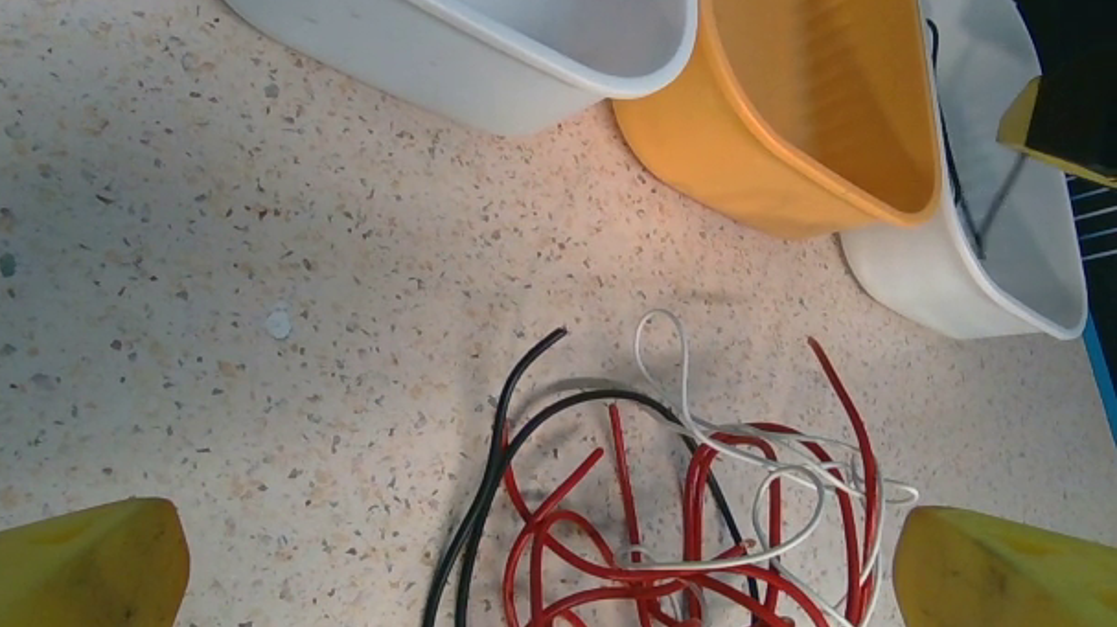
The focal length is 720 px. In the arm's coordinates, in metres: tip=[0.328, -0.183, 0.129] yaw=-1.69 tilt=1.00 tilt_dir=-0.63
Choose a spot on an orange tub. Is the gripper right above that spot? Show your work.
Orange tub: pixel (805, 125)
Spot straight below the gripper: (260, 541)
Gap right in the image: about 0.254 m
Gap up in the image: about 0.211 m
Image right, in the arm's axes = (cos(yaw), sin(yaw)) = (cos(-1.69), sin(-1.69)) = (-0.119, -0.993)
Image up, in the arm's axes = (-sin(yaw), cos(yaw)) = (0.993, -0.119)
Move = gap right * image right + gap up * image up = 0.254 * (-0.119, -0.993) + 0.211 * (0.993, -0.119) = (0.179, -0.277) m
New position = tip + move = (0.328, -0.183) + (0.179, -0.277) = (0.507, -0.460) m
Distance to move = sqrt(0.179^2 + (-0.277)^2) = 0.330 m
Lined up (within 0.02 m)? 0.330 >= 0.02, so no
